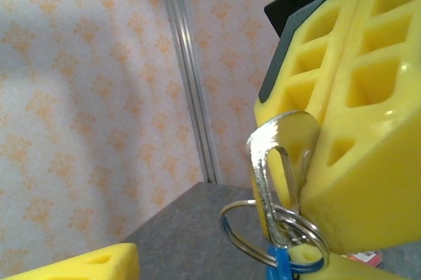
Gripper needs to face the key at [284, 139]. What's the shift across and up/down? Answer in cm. right by 2 and up by 4
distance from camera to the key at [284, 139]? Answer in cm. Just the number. 6
